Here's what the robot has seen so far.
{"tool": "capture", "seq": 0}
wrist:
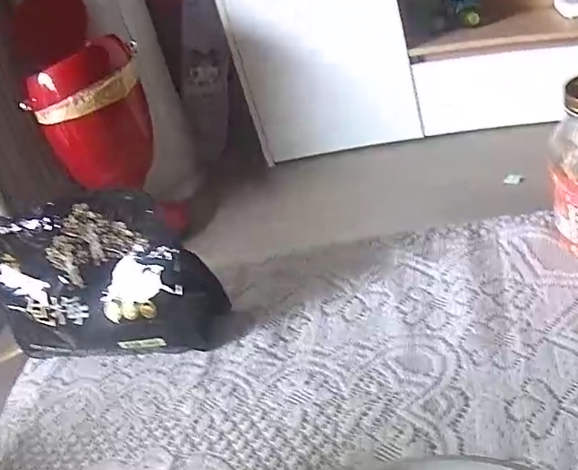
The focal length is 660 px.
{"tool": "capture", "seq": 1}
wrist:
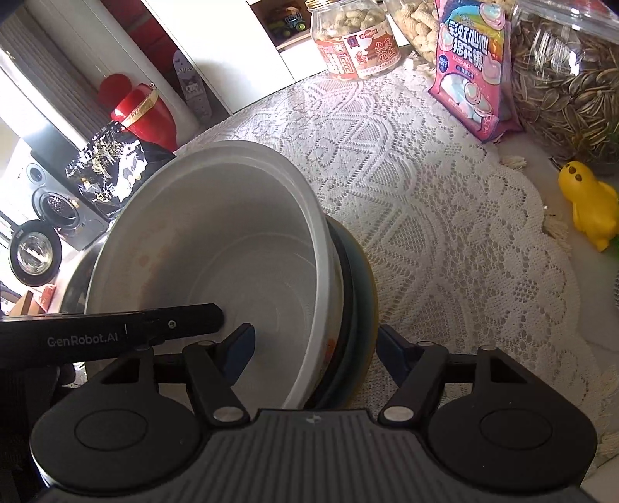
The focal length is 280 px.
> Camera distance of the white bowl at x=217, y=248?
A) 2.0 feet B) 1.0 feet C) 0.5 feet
C
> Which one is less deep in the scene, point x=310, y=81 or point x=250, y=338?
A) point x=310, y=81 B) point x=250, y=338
B
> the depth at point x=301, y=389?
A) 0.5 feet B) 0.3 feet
B
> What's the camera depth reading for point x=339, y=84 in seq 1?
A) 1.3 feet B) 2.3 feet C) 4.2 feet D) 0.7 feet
A
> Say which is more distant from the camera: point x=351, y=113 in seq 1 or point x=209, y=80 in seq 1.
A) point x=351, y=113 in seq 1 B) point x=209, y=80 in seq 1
B
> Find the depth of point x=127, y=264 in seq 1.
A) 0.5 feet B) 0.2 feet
A
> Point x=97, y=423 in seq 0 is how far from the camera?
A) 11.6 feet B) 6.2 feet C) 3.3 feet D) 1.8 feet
D
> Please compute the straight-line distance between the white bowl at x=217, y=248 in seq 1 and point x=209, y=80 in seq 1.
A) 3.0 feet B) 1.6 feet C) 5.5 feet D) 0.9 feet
C
